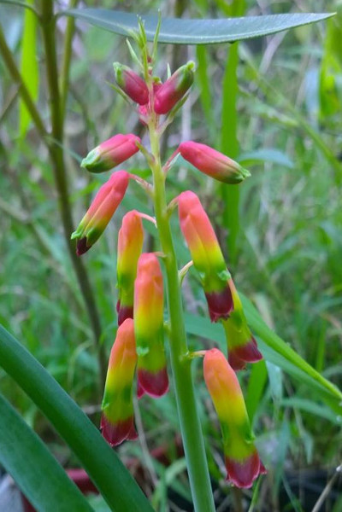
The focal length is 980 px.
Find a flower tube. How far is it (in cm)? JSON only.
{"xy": [150, 328], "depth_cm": 18.4}
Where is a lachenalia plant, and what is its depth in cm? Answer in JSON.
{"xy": [150, 283], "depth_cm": 18.7}
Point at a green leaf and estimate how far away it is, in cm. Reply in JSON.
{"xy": [195, 26], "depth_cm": 23.7}
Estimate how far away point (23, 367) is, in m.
0.188
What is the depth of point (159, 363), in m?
0.185
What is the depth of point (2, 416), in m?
0.190
